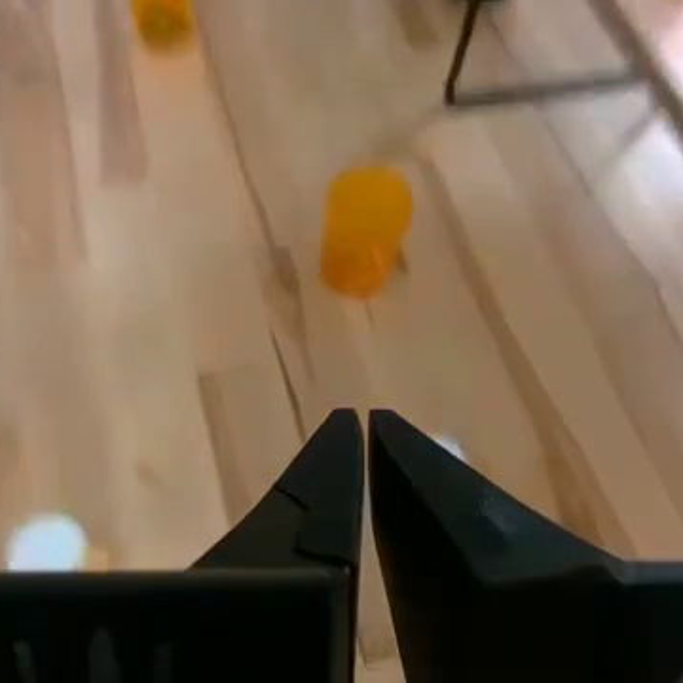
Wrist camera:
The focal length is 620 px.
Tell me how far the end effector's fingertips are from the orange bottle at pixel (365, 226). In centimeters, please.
21.1
